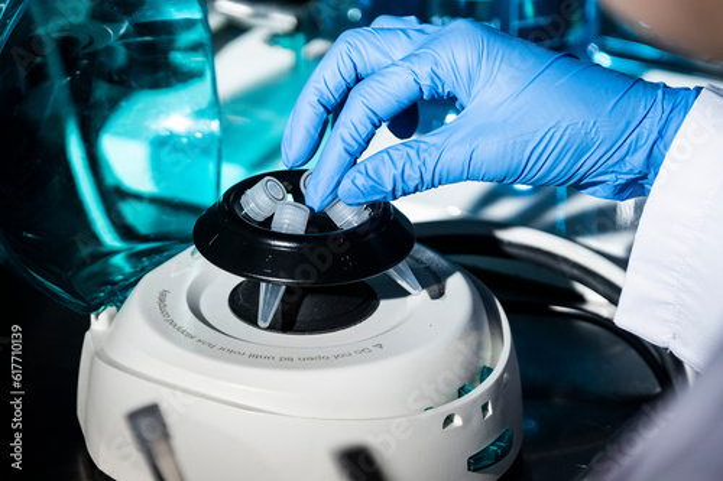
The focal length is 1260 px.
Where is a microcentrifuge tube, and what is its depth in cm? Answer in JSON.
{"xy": [288, 226], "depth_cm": 41.8}
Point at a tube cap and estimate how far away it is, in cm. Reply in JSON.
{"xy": [263, 198], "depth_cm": 42.2}
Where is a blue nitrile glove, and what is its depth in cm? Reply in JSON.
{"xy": [490, 124], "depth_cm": 44.4}
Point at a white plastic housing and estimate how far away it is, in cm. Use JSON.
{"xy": [304, 382], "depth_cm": 39.2}
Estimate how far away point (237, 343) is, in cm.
40.9
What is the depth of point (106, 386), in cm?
41.2
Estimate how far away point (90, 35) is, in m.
0.47
